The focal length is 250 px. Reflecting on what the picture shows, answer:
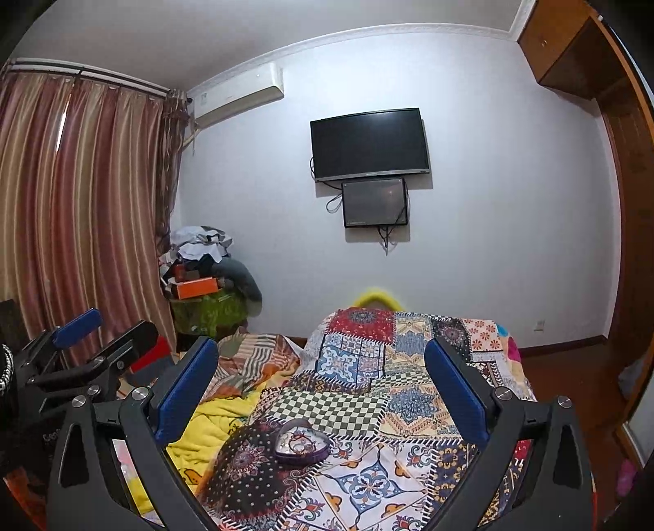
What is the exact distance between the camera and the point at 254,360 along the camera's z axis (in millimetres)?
1083

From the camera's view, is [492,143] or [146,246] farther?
[146,246]

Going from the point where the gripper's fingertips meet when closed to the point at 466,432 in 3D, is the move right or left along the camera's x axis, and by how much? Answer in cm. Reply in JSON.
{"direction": "right", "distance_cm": 5.7}

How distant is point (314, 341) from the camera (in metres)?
0.871

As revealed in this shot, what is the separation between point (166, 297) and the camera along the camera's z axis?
1.618 meters

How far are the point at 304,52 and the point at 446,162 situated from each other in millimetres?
1399

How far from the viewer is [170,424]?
0.220ft

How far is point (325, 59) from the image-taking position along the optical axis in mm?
1420

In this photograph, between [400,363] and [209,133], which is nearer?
[400,363]

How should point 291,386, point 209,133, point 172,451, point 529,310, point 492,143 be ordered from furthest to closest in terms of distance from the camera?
point 209,133, point 529,310, point 492,143, point 291,386, point 172,451

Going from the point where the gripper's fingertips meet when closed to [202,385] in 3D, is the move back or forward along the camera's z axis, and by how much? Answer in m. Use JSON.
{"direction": "back", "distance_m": 0.034}

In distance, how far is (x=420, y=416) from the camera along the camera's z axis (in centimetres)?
41.9

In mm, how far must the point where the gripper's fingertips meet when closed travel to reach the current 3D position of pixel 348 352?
710

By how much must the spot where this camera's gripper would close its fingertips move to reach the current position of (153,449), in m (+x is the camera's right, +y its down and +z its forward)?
(-0.048, 0.014, -0.084)

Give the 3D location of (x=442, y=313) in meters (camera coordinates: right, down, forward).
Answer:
(0.812, 0.282, 1.516)

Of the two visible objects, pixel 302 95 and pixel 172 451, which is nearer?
pixel 172 451

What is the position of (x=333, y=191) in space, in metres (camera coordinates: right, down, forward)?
(0.094, -0.516, 1.609)

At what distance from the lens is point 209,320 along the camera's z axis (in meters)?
1.552

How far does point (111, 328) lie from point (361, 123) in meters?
2.168

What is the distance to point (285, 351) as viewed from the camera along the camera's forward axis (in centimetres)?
115.4

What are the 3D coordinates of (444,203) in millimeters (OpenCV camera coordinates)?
(778, -415, 1388)

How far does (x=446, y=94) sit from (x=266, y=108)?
1333 millimetres

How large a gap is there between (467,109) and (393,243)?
1.083 metres

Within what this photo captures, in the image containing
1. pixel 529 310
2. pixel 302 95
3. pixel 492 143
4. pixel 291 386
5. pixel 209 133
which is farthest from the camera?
pixel 209 133

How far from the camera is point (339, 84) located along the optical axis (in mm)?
1439

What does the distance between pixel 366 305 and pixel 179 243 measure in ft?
4.670

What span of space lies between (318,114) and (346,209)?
74.2 centimetres
